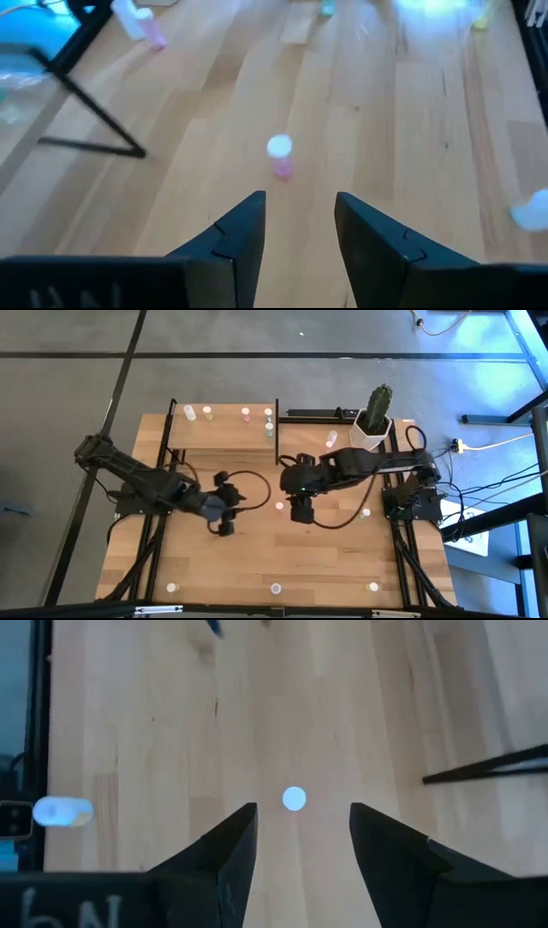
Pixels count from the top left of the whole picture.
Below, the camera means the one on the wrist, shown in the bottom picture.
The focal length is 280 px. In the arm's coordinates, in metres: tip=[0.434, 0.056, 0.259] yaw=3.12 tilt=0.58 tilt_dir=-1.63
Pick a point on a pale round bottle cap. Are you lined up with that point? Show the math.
Pale round bottle cap: pixel (294, 798)
Spot straight below the gripper: (277, 827)
Error right in the image ~ 0.022 m
Error up in the image ~ 0.040 m
Image right, in the arm's axes = (cos(yaw), sin(yaw)) = (cos(3.12), sin(3.12)) = (-1.000, 0.022)
Image up, in the arm's axes = (-sin(yaw), cos(yaw)) = (-0.022, -1.000)
Move = error right * image right + error up * image up = 0.022 * (-1.000, 0.022) + 0.040 * (-0.022, -1.000) = (-0.023, -0.040) m
Goal = tip + move = (0.434, 0.056) + (-0.023, -0.040) = (0.411, 0.016) m
Length of the move = sqrt((-0.023)**2 + (-0.040)**2) = 0.046 m
Lined up (within 0.02 m)? 0.046 >= 0.02, so no
